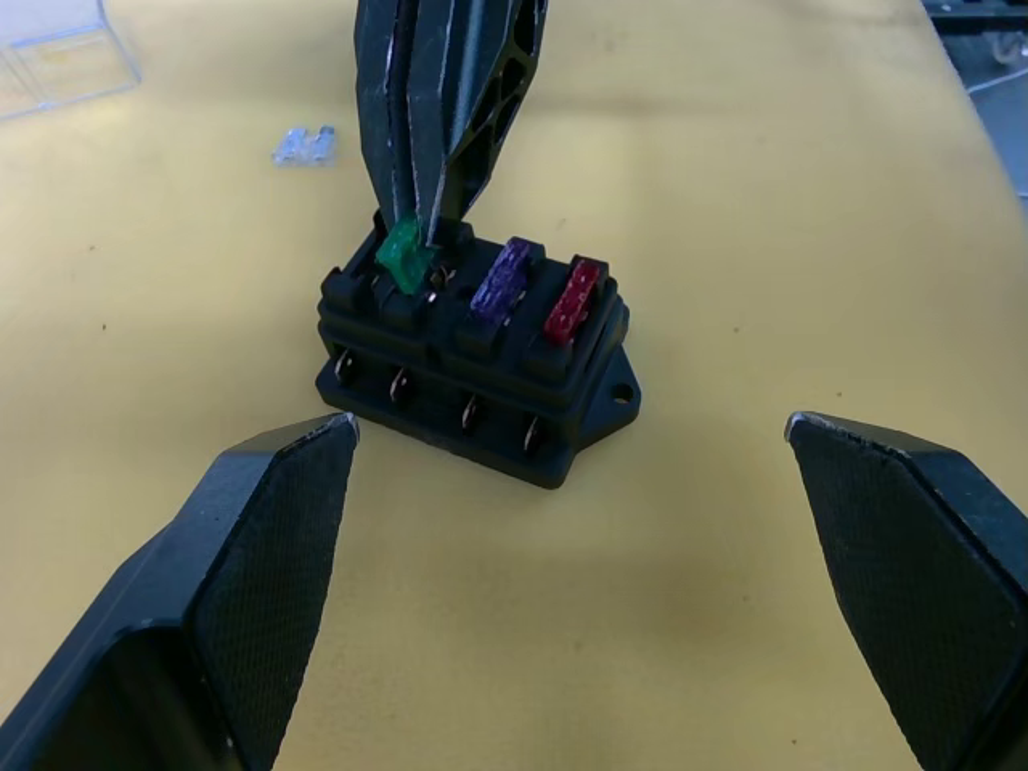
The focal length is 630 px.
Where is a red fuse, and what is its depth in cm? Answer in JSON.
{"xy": [569, 312], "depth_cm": 12.7}
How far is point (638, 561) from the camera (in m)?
0.14
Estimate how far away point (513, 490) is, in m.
0.15
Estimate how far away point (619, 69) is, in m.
0.22
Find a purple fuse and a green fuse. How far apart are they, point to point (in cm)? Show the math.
Purple fuse: pixel (505, 281), depth ≈ 13.1 cm
Green fuse: pixel (402, 256), depth ≈ 12.7 cm
Gap in the image plane ≈ 2.1 cm
Depth gap = 13.1 - 12.7 = 0.4 cm
Total distance = sqrt(gap in the image plane^2 + depth gap^2) = sqrt(2.1^2 + 0.4^2) = 2.1 cm
